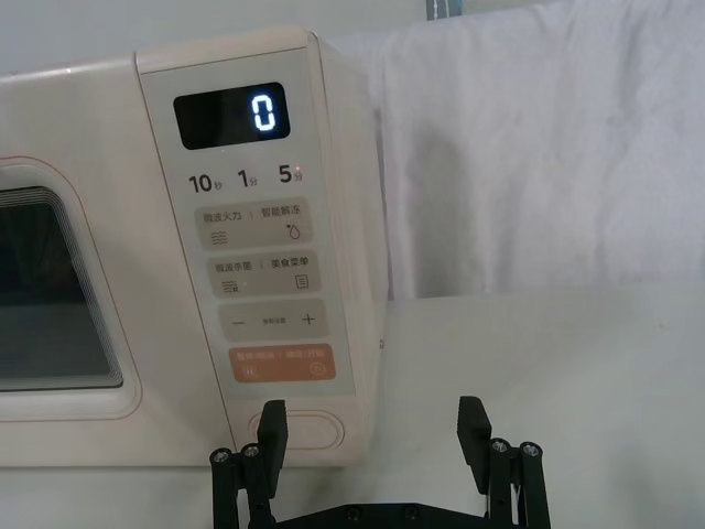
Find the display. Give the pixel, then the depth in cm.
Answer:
(232, 116), 19.4 cm

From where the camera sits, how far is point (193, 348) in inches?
9.50

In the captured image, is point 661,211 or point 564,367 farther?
point 661,211

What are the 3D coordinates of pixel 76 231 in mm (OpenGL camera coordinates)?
(-145, 19, -227)

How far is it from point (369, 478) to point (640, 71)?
510mm

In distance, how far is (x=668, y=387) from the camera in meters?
0.32

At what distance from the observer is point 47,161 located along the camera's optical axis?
21.3 centimetres

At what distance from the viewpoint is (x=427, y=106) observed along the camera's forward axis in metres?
0.50

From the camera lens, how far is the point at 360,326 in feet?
0.83

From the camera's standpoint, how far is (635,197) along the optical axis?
1.704 ft

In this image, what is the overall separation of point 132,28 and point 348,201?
2.096 ft

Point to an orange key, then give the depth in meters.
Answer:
(283, 362), 0.237 meters

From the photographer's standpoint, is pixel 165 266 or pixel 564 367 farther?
pixel 564 367

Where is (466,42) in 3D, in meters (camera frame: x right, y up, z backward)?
(0.128, 0.250, -0.479)

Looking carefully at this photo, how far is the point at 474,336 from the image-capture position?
0.41 meters

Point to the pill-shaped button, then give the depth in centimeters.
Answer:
(303, 428), 25.2 centimeters

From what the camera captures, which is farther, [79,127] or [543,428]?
[543,428]

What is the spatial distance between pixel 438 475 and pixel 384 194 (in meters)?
0.35

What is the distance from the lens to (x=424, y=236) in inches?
21.82

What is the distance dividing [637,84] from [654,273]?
23.2cm
